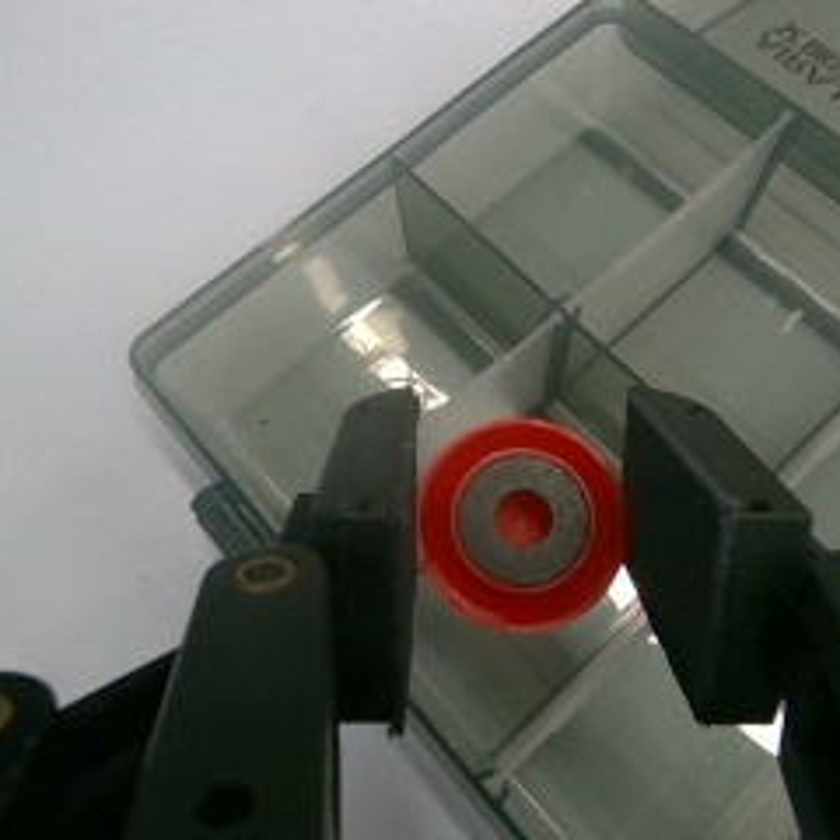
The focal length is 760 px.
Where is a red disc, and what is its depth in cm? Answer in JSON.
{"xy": [519, 446], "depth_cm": 9.0}
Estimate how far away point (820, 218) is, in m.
0.186
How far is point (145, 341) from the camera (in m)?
0.138
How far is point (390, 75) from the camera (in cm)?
21.0
